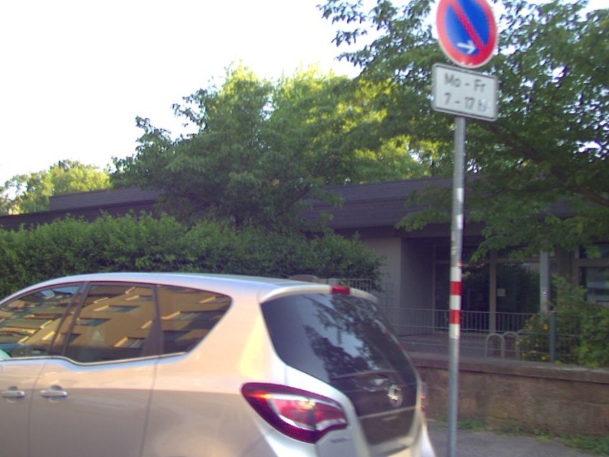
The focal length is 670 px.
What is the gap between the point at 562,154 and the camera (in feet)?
34.3

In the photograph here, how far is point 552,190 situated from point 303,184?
4.31 meters

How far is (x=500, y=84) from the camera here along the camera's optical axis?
505cm

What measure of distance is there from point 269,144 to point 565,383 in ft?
27.6

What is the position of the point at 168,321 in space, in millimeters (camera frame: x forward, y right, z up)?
(3451, -723, -473)

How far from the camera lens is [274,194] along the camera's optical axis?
13.9 metres

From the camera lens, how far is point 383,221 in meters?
18.5

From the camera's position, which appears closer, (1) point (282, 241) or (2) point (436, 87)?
(2) point (436, 87)

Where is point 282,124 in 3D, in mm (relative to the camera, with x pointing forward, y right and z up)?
(13951, -485, 2074)

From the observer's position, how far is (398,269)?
19.1 metres

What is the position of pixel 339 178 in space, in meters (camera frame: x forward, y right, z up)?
(14.76, 0.71, 1.04)

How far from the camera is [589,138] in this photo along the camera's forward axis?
441 inches

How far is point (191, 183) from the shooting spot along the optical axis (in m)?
15.1

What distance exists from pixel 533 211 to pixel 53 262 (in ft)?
30.2

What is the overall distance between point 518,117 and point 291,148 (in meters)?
5.01

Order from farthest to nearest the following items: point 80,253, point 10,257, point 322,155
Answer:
1. point 322,155
2. point 10,257
3. point 80,253

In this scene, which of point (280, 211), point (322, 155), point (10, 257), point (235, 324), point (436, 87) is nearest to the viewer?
point (235, 324)

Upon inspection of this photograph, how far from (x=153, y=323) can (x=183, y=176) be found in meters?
10.9

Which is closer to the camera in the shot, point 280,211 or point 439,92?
point 439,92

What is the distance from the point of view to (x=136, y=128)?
14.4 metres

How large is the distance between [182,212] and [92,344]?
9866 mm

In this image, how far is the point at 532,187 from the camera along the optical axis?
11511 millimetres

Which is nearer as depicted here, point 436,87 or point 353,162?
point 436,87
